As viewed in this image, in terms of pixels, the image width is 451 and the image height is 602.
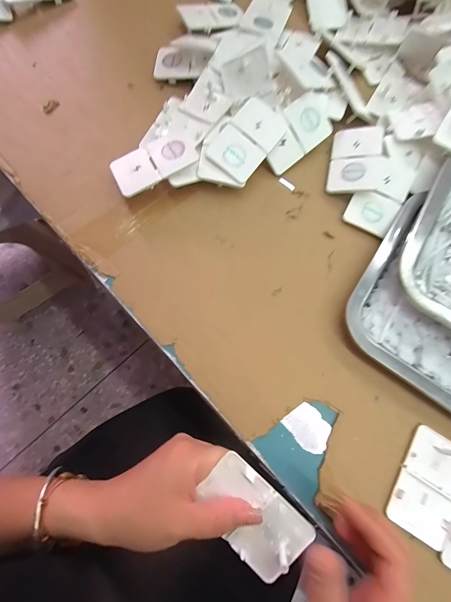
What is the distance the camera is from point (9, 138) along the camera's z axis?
0.324m

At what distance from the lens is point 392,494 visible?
25.2 centimetres

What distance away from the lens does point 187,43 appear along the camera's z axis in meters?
0.347

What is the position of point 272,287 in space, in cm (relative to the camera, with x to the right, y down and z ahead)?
(4.9, -1.4, 30.1)

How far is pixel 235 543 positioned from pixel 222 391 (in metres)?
0.111

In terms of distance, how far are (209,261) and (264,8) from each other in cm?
35.8

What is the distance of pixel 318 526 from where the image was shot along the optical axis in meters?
0.246

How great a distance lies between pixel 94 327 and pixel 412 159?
1.032 m

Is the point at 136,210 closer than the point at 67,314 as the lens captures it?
Yes

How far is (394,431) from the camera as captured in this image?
27.2 centimetres

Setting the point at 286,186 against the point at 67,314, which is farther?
the point at 67,314

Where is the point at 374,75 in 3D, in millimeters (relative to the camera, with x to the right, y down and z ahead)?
(203, -307, 396)

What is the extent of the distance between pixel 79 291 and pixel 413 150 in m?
1.047

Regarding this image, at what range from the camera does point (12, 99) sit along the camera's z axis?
336mm

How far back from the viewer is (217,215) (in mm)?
319

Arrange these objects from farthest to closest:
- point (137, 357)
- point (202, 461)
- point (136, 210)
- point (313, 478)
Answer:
point (137, 357), point (136, 210), point (313, 478), point (202, 461)

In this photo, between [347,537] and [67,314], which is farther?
[67,314]

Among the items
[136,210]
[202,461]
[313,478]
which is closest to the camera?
[202,461]

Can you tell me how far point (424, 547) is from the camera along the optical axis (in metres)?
0.245

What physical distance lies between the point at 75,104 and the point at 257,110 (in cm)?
21.9

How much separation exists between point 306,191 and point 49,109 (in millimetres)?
318

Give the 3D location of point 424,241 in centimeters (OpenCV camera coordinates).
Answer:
(20.3, -6.0, 29.6)

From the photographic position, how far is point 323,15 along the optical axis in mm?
399
